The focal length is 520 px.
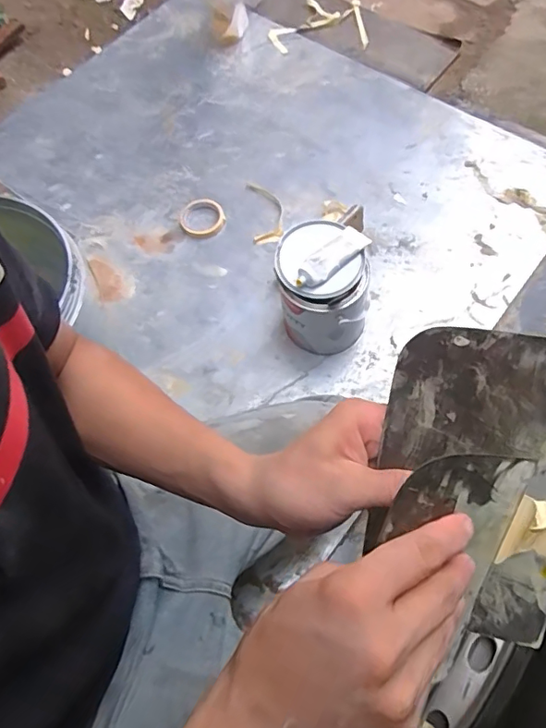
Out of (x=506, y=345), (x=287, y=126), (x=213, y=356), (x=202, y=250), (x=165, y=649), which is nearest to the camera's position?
(x=506, y=345)

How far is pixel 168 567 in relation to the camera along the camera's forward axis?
540 millimetres

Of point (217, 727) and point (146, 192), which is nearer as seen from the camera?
point (217, 727)

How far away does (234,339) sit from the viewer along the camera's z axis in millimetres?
1006

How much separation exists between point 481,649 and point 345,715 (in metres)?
0.702

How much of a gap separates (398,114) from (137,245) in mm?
652

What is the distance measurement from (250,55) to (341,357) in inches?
31.98

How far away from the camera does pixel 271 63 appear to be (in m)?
1.287

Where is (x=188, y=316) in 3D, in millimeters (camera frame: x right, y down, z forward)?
(-162, -92, 1026)

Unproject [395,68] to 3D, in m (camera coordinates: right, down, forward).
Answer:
(0.294, -0.698, 1.238)

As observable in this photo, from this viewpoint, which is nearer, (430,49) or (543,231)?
(543,231)

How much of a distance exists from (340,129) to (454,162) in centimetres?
26.5

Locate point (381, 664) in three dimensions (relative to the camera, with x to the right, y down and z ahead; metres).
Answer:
(0.046, 0.127, 0.209)

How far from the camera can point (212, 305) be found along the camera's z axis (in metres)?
1.034

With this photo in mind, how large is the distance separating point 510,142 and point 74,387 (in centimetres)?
111.9

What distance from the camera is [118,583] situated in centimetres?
46.6

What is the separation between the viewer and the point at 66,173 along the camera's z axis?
121.9 cm

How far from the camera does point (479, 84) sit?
2300mm

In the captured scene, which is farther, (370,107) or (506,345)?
(370,107)

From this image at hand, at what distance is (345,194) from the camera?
1114 mm

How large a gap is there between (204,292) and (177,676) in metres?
0.715

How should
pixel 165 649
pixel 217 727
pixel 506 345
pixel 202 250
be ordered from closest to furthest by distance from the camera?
pixel 217 727 → pixel 506 345 → pixel 165 649 → pixel 202 250

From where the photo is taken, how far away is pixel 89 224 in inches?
45.22
